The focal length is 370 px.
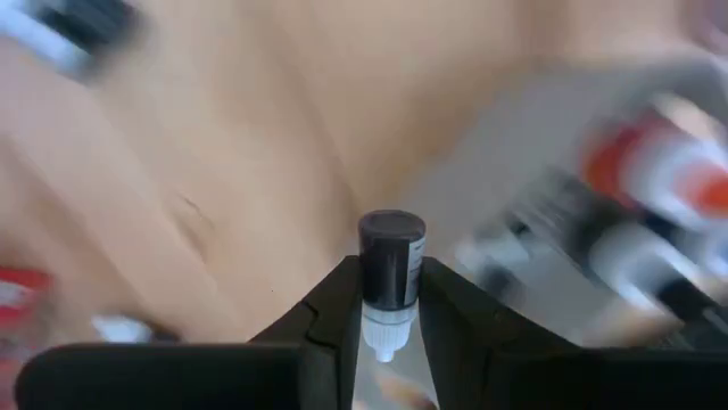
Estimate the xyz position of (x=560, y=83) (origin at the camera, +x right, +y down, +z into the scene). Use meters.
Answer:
(0.103, -0.064, 0.190)

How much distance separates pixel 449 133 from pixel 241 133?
0.365 ft

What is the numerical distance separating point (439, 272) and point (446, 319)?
0.054ft

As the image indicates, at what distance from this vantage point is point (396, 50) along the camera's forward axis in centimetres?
18.2

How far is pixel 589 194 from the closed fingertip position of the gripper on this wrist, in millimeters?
95

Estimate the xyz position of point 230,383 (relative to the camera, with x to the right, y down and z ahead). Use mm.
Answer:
(-12, 16, 34)

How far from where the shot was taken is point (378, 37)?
17.7cm

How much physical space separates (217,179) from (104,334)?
0.361 feet

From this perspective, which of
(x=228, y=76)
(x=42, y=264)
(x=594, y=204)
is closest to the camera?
(x=594, y=204)

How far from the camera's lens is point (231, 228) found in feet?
0.672

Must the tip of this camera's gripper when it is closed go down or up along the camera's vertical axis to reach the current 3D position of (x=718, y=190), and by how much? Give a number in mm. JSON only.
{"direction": "up", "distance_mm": 24}

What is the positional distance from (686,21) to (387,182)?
18.7 centimetres

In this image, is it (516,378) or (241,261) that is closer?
(516,378)

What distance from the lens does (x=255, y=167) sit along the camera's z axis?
193 mm

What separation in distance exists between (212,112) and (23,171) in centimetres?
9.3

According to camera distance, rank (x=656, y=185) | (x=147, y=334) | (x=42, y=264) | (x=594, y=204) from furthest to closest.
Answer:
(x=147, y=334), (x=42, y=264), (x=594, y=204), (x=656, y=185)

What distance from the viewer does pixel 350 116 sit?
19.1 centimetres

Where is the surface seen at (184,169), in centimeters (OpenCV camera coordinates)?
(-9.0, -1.9, 18.7)

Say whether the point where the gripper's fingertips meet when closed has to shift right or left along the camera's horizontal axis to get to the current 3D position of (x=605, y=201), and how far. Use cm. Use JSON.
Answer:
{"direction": "right", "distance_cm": 8.5}

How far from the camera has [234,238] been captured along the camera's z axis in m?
0.207

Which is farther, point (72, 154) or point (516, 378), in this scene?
point (72, 154)

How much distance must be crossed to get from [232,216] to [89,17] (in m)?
0.105

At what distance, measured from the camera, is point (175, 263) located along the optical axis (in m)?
0.207

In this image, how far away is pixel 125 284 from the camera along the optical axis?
20.7 centimetres

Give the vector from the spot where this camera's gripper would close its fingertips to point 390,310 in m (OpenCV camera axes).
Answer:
(-0.003, 0.008, -0.014)

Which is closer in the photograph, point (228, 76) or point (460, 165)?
point (228, 76)

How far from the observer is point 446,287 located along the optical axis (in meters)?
0.082
